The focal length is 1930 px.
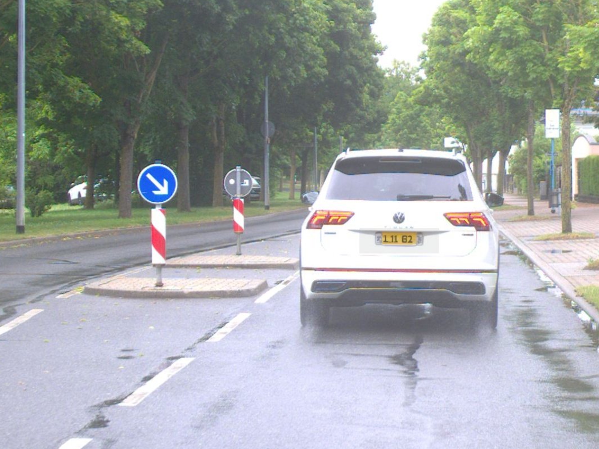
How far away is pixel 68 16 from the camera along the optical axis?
133 feet

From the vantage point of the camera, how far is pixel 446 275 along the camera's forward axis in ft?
53.5

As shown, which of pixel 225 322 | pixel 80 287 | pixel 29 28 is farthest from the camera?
pixel 29 28

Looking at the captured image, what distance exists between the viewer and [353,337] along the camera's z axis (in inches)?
653

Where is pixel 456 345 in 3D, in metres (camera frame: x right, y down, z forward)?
(1.33, 1.01, 16.28)

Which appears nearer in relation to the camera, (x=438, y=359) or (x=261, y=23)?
(x=438, y=359)

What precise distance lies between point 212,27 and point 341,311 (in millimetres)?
33513

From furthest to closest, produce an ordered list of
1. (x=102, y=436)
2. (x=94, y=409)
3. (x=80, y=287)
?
(x=80, y=287), (x=94, y=409), (x=102, y=436)

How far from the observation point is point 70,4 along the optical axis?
40656mm

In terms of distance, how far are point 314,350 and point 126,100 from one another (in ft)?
117

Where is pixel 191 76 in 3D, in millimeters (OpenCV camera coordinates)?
(-3460, -4715, 61882)

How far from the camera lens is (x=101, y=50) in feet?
168

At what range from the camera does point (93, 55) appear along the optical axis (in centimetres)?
5349

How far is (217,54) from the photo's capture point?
6128 centimetres

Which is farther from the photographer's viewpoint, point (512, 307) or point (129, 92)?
point (129, 92)

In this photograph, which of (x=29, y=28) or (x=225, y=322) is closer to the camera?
(x=225, y=322)

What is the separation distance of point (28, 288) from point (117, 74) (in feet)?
95.8

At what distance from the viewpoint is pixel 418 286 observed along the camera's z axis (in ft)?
53.6

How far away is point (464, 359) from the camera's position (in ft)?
48.3

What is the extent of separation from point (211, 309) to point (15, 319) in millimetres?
2152

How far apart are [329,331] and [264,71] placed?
5207cm

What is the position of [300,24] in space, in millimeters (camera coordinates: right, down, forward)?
(35, -5996, 58123)

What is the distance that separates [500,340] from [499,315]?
0.73 m
